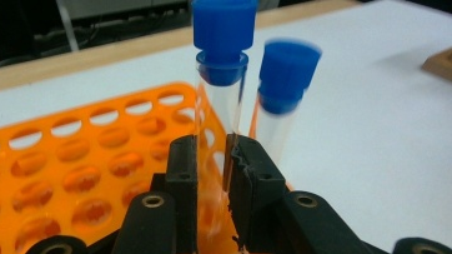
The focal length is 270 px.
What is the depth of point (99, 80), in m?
0.286
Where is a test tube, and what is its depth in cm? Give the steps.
Pixel: (291, 58)
Edge pixels: (258, 140), (296, 41)
Apparent span = √((296 − 258)² + (140 − 41)²) = 106 px
True span ≈ 3.2 cm
Depth = focal length × true span / apparent span = 270 × 3.2 / 106 = 8.2 cm
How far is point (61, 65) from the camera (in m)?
0.345
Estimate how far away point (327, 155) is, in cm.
21.0
